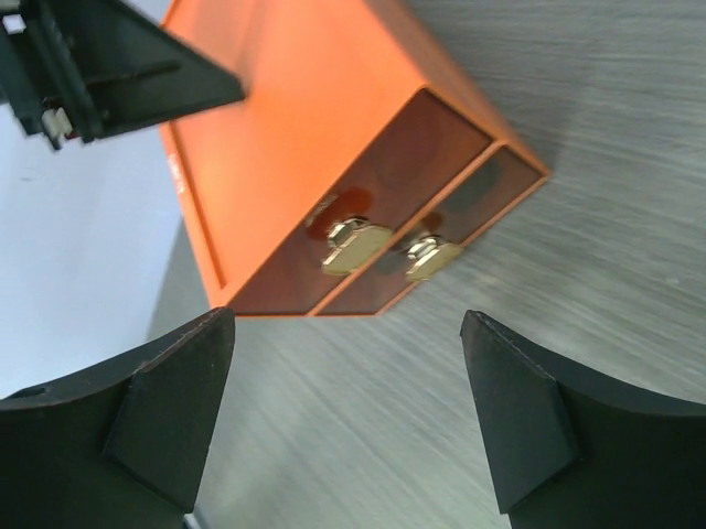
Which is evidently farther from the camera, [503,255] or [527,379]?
[503,255]

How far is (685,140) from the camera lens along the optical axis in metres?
0.22

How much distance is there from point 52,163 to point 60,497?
20.74 inches

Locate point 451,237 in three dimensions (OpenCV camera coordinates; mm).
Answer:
(63, -17, 281)

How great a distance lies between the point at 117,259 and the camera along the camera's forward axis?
1.885 ft

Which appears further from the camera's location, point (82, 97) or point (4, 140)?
point (4, 140)

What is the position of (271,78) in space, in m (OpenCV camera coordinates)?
(-0.043, -0.095, 0.221)

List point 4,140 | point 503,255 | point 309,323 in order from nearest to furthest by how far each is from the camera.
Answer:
point 503,255, point 309,323, point 4,140

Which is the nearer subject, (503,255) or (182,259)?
(503,255)

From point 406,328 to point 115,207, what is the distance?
423 millimetres

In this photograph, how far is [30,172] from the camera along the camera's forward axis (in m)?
0.47

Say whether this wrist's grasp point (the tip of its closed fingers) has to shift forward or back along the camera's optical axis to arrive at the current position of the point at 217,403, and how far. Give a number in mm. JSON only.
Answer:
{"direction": "back", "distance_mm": 18}

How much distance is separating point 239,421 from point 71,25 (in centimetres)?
38.6

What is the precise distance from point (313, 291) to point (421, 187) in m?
0.09

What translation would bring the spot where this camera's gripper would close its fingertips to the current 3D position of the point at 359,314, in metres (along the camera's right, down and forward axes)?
(0.006, 0.020, 0.174)

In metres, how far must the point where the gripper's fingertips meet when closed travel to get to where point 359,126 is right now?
0.08

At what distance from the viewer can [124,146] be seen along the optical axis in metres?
0.52

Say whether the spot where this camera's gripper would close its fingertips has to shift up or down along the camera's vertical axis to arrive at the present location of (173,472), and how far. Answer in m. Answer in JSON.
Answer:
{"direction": "down", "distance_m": 0.031}

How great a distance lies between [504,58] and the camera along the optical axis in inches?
11.39

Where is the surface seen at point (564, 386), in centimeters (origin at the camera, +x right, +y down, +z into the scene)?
(3.9, 2.3, 8.0)

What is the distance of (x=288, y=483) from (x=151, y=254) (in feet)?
1.22

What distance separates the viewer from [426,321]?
31.6cm

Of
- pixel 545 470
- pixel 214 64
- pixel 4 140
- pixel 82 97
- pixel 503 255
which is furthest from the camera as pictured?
pixel 4 140

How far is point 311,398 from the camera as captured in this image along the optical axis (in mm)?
387

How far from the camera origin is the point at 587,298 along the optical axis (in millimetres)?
246

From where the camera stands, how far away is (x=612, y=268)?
0.24m

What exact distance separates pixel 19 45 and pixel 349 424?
12.39 inches
